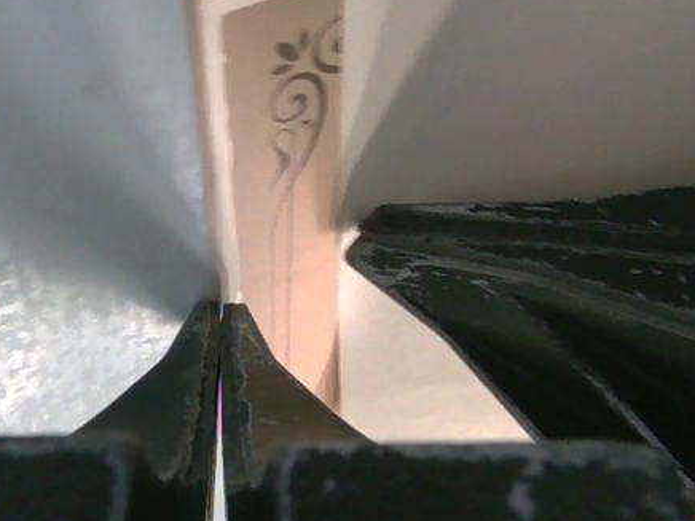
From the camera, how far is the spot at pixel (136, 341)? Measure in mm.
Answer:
The depth of the spot at pixel (136, 341) is 143 mm.
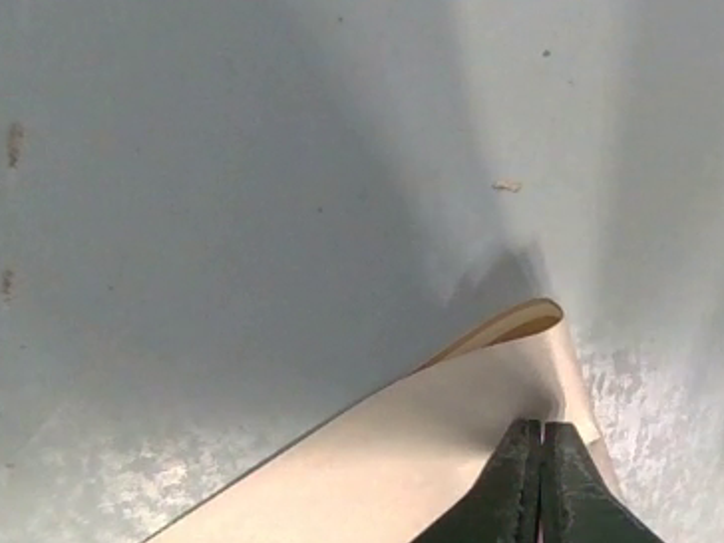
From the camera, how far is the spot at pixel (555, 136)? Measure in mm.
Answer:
The depth of the spot at pixel (555, 136) is 114 mm.
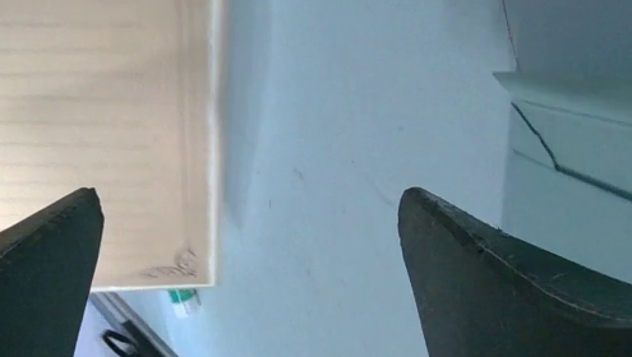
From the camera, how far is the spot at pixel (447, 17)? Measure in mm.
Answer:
The depth of the spot at pixel (447, 17) is 165 mm.
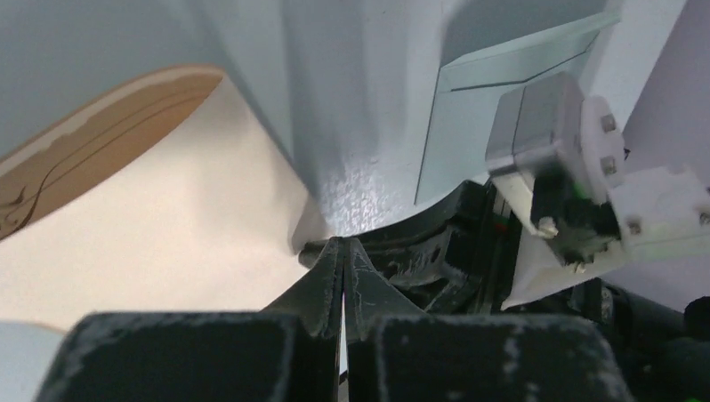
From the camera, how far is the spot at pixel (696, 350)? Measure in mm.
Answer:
The depth of the spot at pixel (696, 350) is 144 mm.
